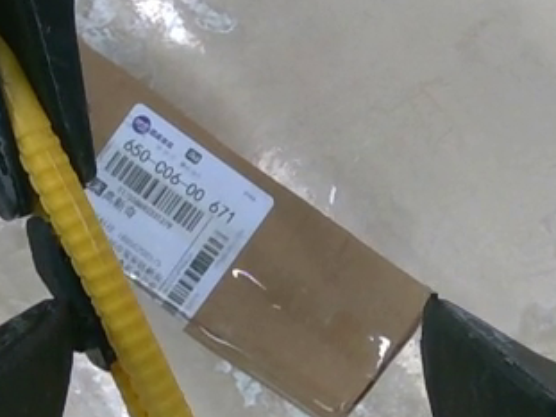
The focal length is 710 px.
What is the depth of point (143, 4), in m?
0.382
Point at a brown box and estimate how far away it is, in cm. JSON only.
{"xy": [311, 312], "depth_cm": 31.0}
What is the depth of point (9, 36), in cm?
13.5
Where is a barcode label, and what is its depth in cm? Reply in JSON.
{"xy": [163, 199], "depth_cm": 31.0}
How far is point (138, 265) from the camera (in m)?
0.310
